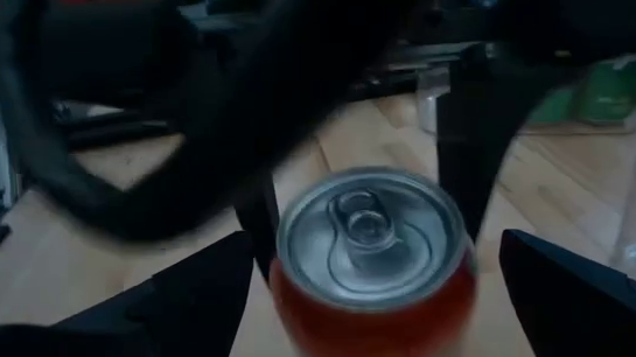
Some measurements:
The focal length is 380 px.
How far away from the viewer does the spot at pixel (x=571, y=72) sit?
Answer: The spot at pixel (x=571, y=72) sits 0.111 m from the camera.
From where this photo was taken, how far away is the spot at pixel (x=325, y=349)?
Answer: The spot at pixel (x=325, y=349) lies at roughly 0.106 m from the camera.
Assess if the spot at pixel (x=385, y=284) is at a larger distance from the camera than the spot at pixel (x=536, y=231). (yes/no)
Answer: no
